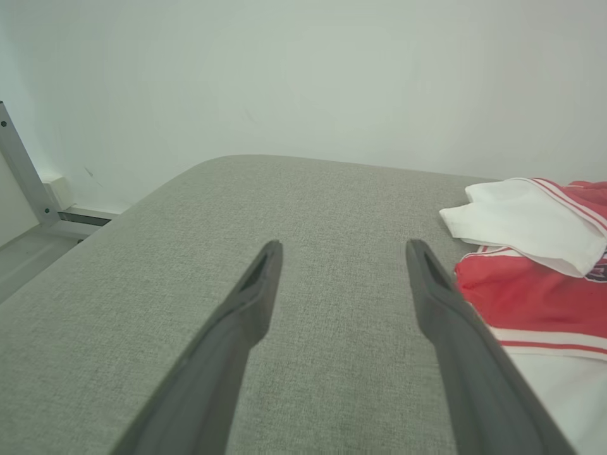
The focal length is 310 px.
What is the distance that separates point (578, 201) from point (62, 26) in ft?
3.077

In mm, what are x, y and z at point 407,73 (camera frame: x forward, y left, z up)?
(549, -189, 281)

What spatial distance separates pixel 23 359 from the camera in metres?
0.218

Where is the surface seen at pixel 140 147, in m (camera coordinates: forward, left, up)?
(0.769, 0.380, 0.187)

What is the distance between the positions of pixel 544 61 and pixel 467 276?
0.505 meters

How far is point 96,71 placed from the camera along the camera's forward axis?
2.309 ft

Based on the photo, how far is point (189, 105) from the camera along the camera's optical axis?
68.7 centimetres

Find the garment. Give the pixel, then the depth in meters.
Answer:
(574, 297), 0.198 meters

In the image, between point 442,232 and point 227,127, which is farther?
point 227,127

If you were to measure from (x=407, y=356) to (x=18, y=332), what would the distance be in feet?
0.929

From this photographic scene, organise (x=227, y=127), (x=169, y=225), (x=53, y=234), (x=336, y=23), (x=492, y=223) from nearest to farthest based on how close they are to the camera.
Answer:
(x=492, y=223) → (x=169, y=225) → (x=336, y=23) → (x=227, y=127) → (x=53, y=234)

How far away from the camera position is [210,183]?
426 mm

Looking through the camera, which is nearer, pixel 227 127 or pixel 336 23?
pixel 336 23

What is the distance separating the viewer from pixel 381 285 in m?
0.244

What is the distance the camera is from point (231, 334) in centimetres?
7.6

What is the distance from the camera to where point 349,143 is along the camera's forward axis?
636 mm

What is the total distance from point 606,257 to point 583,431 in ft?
0.438

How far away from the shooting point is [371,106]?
1.943 ft
